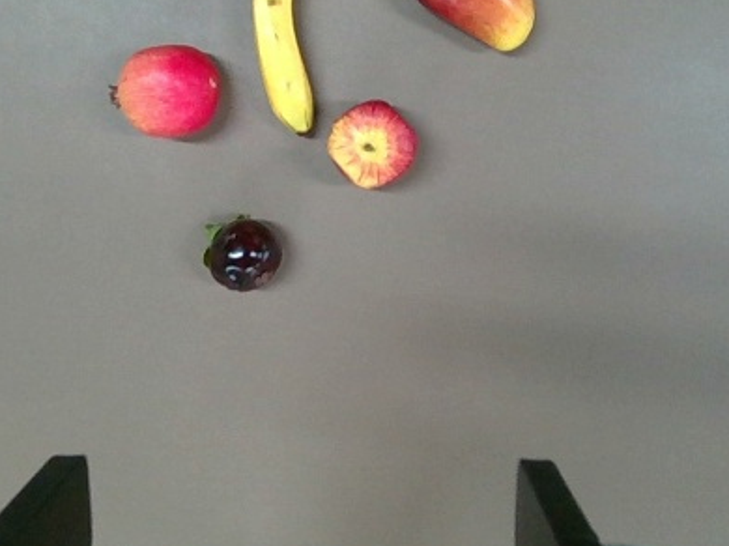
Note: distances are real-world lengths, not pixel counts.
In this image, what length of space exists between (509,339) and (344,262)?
0.523 feet

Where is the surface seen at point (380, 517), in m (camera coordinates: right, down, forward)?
(0.014, 0.225, 0.687)

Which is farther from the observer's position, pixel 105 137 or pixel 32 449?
pixel 32 449

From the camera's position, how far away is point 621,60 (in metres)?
0.588

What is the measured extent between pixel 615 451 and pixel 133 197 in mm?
485

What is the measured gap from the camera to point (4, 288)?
0.647 meters

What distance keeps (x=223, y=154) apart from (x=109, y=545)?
39.1cm

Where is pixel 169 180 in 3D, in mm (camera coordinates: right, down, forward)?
(-170, -81, 621)

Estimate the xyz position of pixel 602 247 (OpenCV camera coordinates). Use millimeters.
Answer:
(204, -22, 624)

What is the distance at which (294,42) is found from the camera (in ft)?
1.843

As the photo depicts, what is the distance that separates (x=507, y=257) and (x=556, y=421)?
157mm

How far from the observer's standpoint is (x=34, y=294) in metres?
0.647

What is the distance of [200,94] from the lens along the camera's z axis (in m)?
0.554

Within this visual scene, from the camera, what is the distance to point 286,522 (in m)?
0.691

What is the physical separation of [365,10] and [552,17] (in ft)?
0.503

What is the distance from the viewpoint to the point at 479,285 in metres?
0.634

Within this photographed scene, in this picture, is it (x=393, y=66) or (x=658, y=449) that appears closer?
(x=393, y=66)

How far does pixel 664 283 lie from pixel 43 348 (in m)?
0.555

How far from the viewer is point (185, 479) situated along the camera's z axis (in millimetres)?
684

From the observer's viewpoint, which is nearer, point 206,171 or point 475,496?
point 206,171

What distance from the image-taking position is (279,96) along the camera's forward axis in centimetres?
56.8
